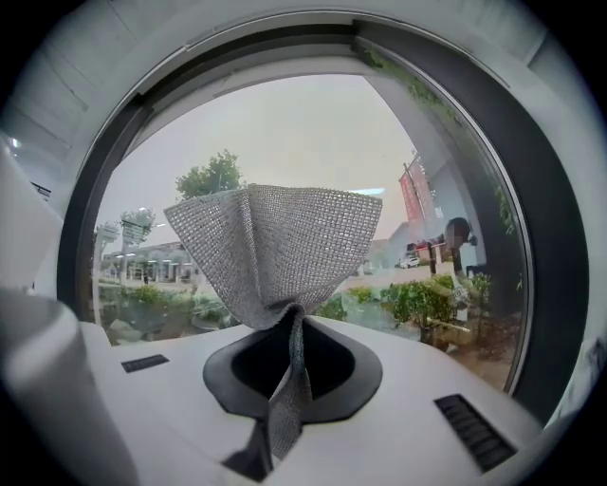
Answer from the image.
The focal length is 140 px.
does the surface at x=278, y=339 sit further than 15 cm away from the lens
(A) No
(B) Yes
(A)
